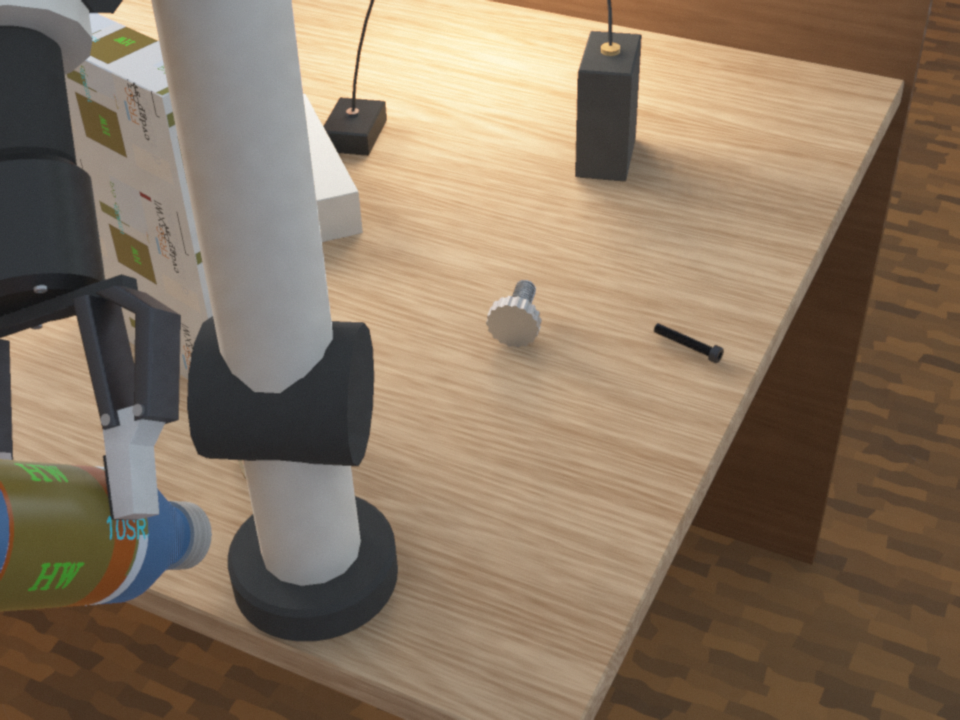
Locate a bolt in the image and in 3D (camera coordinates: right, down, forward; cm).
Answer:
(690, 343), at (18.6, -1.5, 115.1)

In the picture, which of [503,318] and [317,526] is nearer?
[317,526]

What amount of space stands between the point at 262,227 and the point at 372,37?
3.190 feet

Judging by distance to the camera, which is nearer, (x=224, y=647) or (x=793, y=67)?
(x=793, y=67)

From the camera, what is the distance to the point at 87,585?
488 mm

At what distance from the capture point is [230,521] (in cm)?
101.7

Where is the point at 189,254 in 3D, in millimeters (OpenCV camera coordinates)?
(-229, -83, 1025)

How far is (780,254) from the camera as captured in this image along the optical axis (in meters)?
1.266

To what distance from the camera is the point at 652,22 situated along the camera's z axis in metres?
1.623

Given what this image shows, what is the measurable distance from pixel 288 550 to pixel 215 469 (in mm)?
187

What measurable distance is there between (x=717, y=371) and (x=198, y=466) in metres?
0.450

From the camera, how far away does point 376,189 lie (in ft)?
4.506

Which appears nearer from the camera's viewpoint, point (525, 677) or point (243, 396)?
point (243, 396)

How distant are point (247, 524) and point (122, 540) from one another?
0.475 meters

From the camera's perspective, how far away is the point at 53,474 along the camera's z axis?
0.479 metres

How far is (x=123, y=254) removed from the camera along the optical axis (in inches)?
43.44

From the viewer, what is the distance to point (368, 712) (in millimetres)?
1882

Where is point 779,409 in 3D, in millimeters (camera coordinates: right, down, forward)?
(439, 73, 1907)
